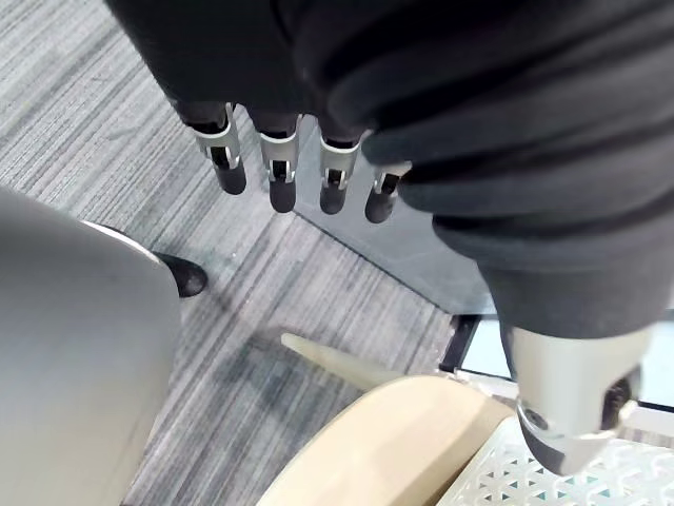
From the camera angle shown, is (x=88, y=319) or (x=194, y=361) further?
(x=194, y=361)

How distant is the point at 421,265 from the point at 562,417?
0.50 meters

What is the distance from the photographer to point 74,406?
0.12 metres

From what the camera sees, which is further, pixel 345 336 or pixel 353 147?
pixel 345 336

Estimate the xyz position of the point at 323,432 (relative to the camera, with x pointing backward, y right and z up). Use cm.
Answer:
(-19.0, -1.3, -10.0)

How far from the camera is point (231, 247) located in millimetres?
572

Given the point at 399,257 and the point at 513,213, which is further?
the point at 399,257

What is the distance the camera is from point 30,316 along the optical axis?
113 mm

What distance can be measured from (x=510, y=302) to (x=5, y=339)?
15.9cm

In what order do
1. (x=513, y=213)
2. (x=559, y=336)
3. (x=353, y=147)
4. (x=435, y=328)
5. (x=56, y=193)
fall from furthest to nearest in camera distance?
1. (x=435, y=328)
2. (x=56, y=193)
3. (x=353, y=147)
4. (x=559, y=336)
5. (x=513, y=213)

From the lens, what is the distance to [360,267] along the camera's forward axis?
65.2 cm

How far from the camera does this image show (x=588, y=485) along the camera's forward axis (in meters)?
0.15

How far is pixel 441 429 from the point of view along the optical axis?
207mm

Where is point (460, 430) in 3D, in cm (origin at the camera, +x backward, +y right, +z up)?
(-21.0, 7.5, -10.9)

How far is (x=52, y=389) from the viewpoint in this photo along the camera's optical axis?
0.12 meters

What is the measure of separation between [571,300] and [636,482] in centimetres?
13.8

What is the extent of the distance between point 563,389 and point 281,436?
0.56 m

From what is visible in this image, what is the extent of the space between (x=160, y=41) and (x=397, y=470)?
0.23 meters

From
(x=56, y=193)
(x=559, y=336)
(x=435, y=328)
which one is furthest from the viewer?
(x=435, y=328)

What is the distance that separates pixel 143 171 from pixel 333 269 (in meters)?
0.37

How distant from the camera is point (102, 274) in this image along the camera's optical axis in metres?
0.15

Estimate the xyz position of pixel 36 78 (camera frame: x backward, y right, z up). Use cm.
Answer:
(-50.8, -50.6, 30.2)

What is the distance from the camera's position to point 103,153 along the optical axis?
0.53 metres
